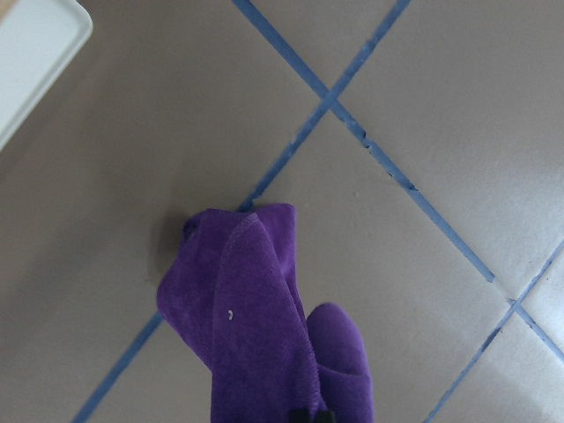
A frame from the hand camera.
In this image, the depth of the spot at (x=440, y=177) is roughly 16.4 inches.
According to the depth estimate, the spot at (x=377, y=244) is 16.1 inches from the camera.
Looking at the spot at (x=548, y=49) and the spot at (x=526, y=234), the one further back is the spot at (x=526, y=234).
